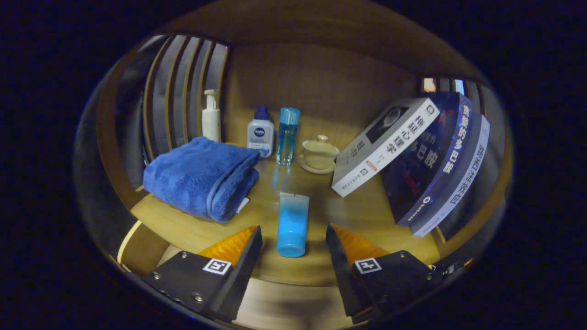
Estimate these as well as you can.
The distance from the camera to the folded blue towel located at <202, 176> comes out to 6.4 inches.
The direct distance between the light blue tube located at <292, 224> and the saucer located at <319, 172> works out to 6.8 inches.
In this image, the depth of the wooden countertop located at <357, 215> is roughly 8.9 inches.
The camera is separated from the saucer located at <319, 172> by 12.2 inches.
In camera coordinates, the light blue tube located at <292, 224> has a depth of 6.2 inches.
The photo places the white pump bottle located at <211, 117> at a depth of 11.0 inches.
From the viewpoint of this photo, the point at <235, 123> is 14.9 inches away.
